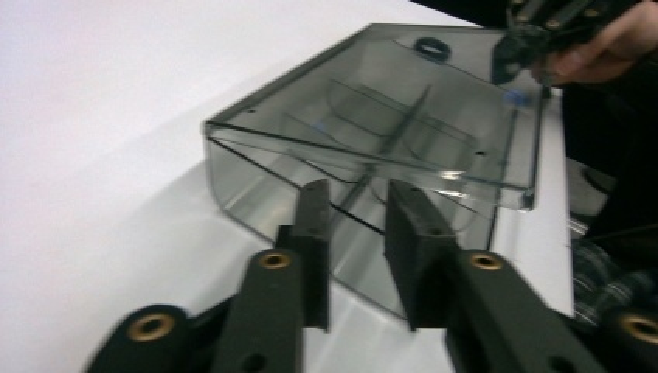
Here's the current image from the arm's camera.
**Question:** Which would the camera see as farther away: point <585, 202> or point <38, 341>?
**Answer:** point <585, 202>

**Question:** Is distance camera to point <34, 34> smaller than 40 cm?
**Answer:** Yes.

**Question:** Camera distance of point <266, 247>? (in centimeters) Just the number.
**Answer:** 16.5

